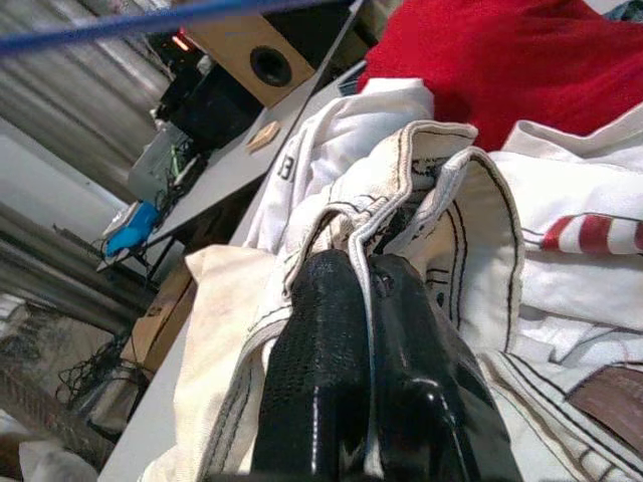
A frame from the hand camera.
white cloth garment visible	yes
